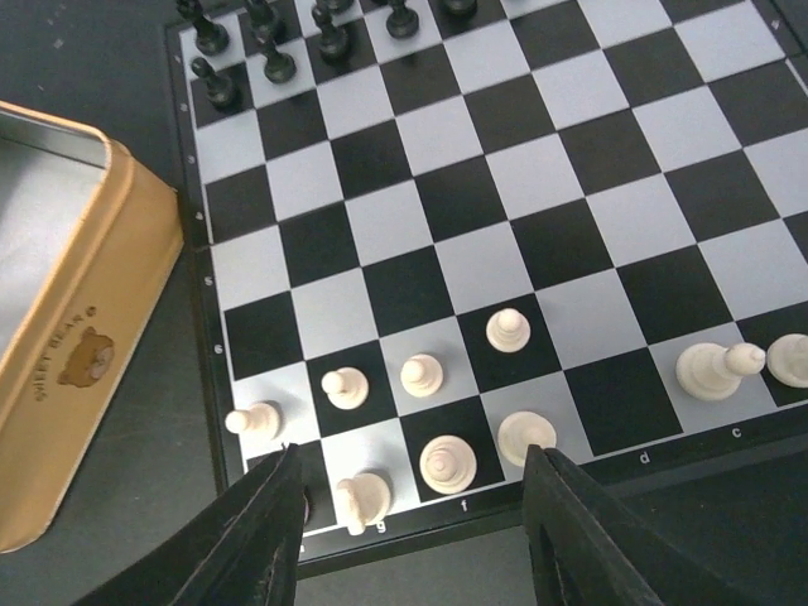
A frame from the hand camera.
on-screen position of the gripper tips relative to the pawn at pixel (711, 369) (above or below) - below
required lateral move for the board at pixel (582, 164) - right
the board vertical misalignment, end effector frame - up 1.4 in
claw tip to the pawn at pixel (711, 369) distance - 4.7 in
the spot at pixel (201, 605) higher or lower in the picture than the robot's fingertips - lower
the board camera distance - 7.9 in
